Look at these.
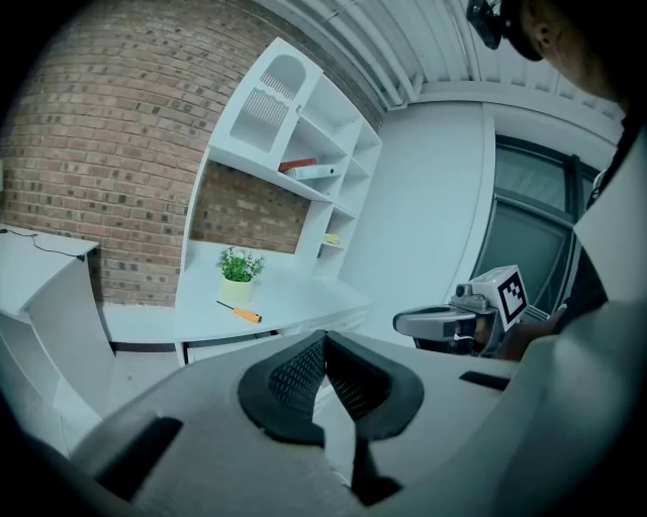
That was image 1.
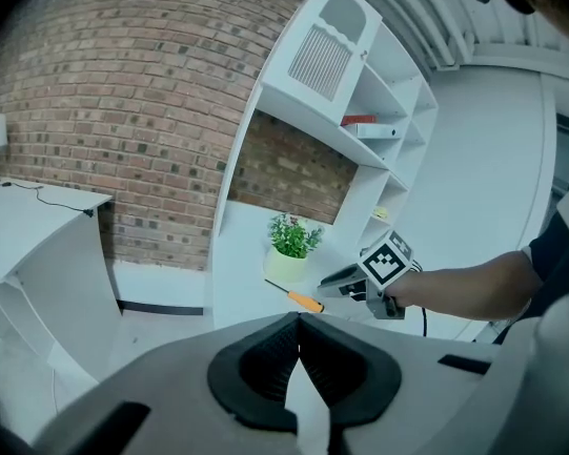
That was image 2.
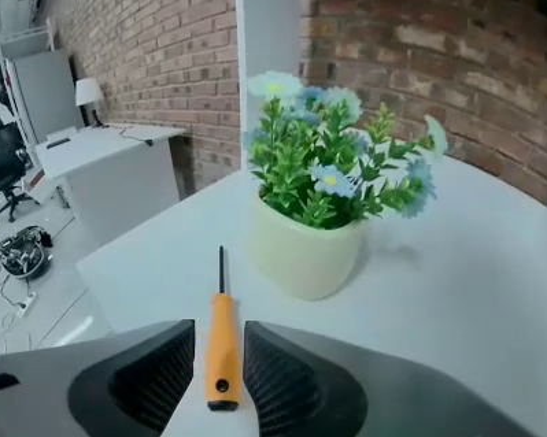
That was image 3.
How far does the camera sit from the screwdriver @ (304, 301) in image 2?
It's roughly 0.367 m from the lens.
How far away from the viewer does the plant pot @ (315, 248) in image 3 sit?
The depth is 0.175 m.
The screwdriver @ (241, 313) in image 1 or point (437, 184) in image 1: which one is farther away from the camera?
I think point (437, 184) in image 1.
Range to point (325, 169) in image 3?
Roughly 0.160 m.
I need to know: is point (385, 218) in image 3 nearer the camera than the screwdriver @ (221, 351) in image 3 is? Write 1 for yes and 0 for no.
0
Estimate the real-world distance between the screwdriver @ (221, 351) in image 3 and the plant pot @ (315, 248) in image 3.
Roughly 0.110 m.
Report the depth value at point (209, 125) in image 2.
Depth: 0.620 m.
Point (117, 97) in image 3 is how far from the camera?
I'd say 1.017 m.
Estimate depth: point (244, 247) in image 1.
It's about 0.947 m away.
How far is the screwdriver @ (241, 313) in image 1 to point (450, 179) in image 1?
About 1.536 m, straight-line.
